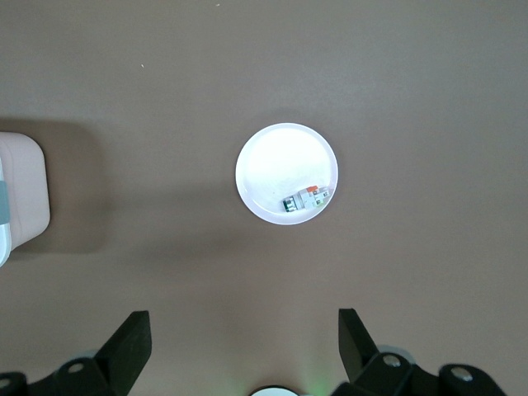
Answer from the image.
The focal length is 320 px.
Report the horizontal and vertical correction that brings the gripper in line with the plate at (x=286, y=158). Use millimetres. That's 53 millimeters to the right and 84 millimeters up.
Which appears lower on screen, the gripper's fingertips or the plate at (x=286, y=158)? In the frame, the gripper's fingertips appear lower than the plate at (x=286, y=158).
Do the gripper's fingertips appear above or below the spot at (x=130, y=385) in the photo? The gripper's fingertips appear above the spot at (x=130, y=385) in the photo.
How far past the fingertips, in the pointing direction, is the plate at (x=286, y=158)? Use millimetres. The plate at (x=286, y=158) is 433 millimeters ahead.
